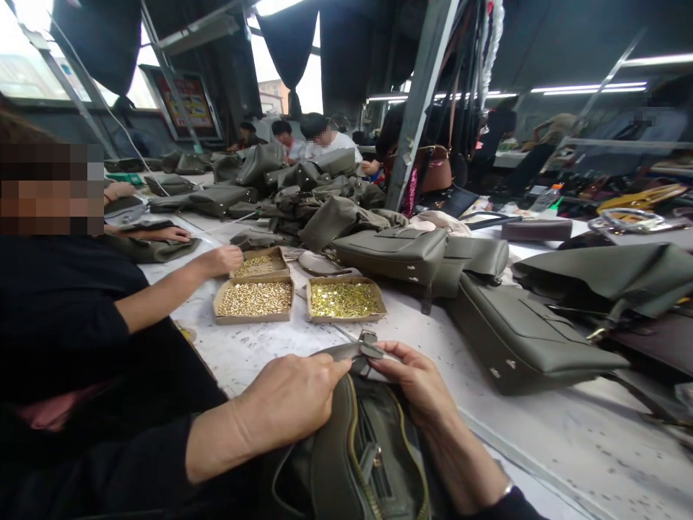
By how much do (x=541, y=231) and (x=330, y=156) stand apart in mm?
959

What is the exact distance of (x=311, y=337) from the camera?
46.2cm

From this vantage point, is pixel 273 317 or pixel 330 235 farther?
pixel 330 235

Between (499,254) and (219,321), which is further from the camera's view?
(499,254)

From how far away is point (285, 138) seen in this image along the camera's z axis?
2.075 m

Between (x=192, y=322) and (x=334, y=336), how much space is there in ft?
1.012

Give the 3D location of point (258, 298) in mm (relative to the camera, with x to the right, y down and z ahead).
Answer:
(-212, 122, 531)

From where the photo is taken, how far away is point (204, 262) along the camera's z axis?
46.8 cm

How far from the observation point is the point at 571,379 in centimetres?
35.5

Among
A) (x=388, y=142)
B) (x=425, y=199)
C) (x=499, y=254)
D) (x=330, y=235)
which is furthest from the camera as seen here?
(x=425, y=199)

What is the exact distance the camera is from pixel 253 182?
1.128 m

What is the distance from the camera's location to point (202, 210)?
3.244 feet

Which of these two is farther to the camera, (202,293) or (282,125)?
(282,125)

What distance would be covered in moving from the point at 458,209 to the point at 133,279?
1.017 m

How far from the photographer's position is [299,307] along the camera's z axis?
53.0 centimetres

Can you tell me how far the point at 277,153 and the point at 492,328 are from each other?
139.3 centimetres

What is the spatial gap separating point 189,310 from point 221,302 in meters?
0.073

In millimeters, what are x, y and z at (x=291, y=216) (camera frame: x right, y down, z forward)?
(-188, -194, 750)

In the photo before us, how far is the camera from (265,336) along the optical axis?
456 mm

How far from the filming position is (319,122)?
1616 millimetres

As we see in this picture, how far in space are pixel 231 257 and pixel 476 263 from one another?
0.557 metres

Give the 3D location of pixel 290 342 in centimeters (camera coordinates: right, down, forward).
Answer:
(-11.3, 22.0, 44.8)

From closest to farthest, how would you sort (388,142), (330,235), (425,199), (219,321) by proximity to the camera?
(219,321) < (330,235) < (388,142) < (425,199)
